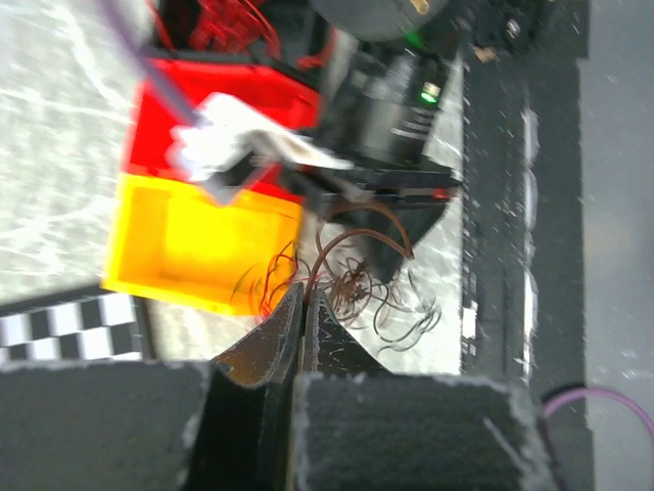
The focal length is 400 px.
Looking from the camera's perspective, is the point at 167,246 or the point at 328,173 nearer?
the point at 328,173

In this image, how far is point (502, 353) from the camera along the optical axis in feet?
1.352

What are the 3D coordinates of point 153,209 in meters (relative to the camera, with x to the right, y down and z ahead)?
(-0.195, -0.044, 0.451)

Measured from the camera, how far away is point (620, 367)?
1.283 feet

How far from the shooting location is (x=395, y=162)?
21.7 cm

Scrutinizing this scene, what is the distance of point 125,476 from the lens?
0.029 metres

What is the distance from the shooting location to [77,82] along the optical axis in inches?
20.29

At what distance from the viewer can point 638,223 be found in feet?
1.295

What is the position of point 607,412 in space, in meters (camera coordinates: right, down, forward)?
(0.279, 0.163, 0.391)

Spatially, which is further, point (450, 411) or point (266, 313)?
point (266, 313)

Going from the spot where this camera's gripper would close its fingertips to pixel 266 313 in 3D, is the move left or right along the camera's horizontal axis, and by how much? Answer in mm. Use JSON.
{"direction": "left", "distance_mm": 55}

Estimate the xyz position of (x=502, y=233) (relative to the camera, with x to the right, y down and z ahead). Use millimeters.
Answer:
(185, -15, 418)

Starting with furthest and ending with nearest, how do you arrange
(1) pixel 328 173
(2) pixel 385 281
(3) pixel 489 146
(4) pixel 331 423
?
(3) pixel 489 146 > (2) pixel 385 281 > (1) pixel 328 173 > (4) pixel 331 423

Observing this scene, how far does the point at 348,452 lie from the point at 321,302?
0.304 ft

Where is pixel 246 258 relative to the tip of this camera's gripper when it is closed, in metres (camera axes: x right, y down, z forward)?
(-0.085, -0.006, 0.314)

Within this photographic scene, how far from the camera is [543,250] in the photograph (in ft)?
1.336

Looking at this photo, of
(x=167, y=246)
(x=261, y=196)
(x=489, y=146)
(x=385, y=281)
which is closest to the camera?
(x=385, y=281)

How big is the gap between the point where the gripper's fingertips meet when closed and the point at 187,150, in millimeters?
94

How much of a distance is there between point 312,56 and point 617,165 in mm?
332

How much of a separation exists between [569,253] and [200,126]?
0.379 metres

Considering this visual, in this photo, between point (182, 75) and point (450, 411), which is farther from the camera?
point (182, 75)

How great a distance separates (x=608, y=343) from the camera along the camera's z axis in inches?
15.50

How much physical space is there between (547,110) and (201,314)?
44.1 centimetres

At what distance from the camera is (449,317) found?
42.5cm

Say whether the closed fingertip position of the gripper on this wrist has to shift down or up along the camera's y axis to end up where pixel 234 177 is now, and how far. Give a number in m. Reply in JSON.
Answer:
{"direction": "up", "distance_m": 0.050}

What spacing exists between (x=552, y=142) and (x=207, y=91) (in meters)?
0.375

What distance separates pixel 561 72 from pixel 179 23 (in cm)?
41.6
